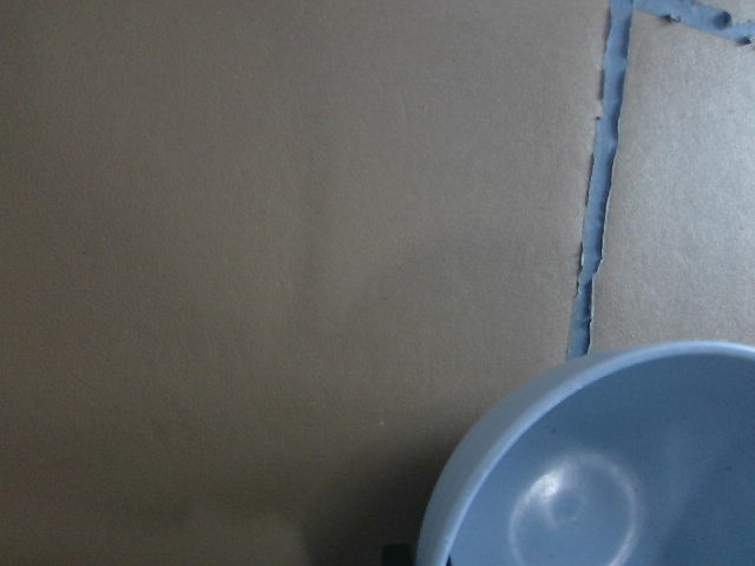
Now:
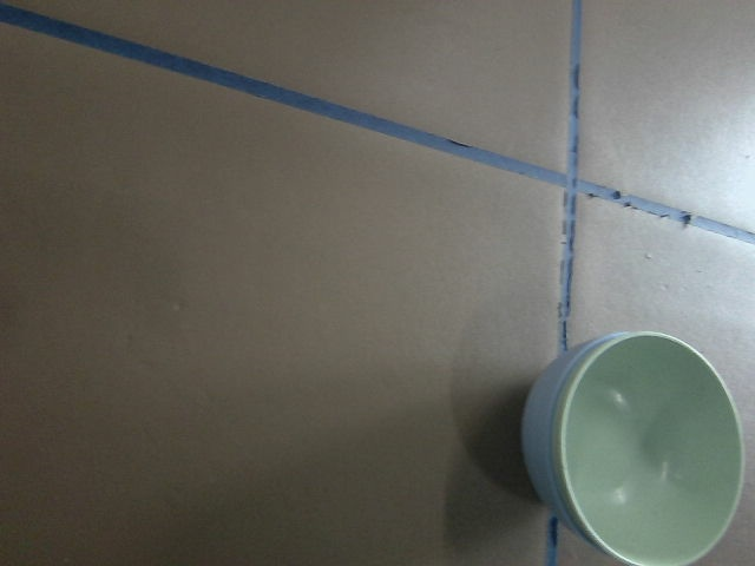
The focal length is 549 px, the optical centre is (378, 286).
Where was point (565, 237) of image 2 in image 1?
[602, 107]
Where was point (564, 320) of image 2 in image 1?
[589, 281]
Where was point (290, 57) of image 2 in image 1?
out of view
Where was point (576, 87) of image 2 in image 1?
out of view
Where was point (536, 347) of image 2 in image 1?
[522, 338]
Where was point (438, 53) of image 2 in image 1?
out of view
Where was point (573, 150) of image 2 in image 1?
out of view
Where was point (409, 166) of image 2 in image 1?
out of view
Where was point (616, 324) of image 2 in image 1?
[703, 288]
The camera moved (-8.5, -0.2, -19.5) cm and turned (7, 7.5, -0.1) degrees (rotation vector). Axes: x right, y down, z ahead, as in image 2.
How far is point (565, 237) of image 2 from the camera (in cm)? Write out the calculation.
Same point in image 1: (602, 107)
Lens distortion: small
Without the rotation = (602, 107) rotated by (-7, -7.5, 0.1) degrees = (517, 185)
Shift in y = 185 - 237 = -52 px
Pixels from centre = 185 - 286 = -101 px
Depth = (focal length * move down - pixels from centre * move ahead) / shift = (549 * (-0.2) - (-101) * (-19.5)) / (-52) = (-109.8 - 1969.5) / (-52) = -2079.3 / (-52) = 40.0 cm
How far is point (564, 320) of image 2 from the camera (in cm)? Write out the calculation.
Same point in image 1: (589, 281)
Lens distortion: small
Without the rotation = (589, 281) rotated by (-7, -7.5, 0.1) degrees = (511, 348)
Shift in x = 511 - 564 = -53 px
Pixels from centre = 511 - 378 = 133 px
Depth = (focal length * move right - pixels from centre * move ahead) / shift = (549 * (-8.5) - 133 * (-19.5)) / (-53) = (-4666.5 - (-2593.5)) / (-53) = -2073 / (-53) = 39.1 cm
